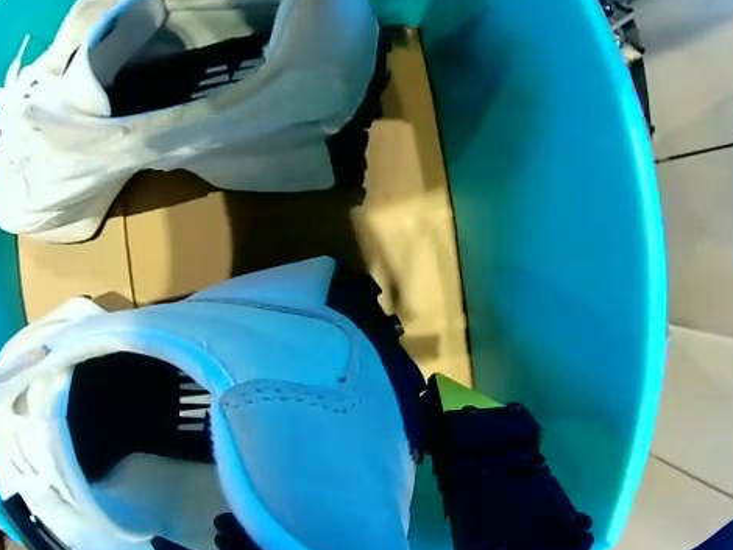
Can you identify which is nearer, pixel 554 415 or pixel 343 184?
pixel 554 415

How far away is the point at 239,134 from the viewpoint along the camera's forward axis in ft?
0.358

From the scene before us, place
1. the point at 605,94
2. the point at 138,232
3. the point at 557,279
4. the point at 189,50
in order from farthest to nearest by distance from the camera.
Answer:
the point at 138,232 → the point at 189,50 → the point at 557,279 → the point at 605,94

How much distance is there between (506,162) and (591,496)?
0.148m

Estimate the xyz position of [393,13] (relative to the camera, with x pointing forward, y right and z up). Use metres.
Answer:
(0.163, 0.012, 0.168)

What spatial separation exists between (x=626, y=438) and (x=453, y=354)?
12.9cm

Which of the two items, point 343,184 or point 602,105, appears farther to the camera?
point 343,184

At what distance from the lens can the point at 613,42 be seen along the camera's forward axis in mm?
56

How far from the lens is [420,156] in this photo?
7.41 inches

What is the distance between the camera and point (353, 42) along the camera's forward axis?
3.38 inches

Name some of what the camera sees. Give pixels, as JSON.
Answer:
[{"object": "held sneaker", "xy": [273, 444]}]

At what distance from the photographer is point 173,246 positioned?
177 mm

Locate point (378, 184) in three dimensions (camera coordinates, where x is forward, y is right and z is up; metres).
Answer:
(0.187, 0.006, 0.053)

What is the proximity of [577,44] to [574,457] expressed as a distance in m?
0.151

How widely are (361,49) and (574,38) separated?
7.0 centimetres

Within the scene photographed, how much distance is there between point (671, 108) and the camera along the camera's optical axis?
2.626 ft

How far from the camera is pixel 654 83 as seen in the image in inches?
34.41

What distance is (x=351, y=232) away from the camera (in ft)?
0.616
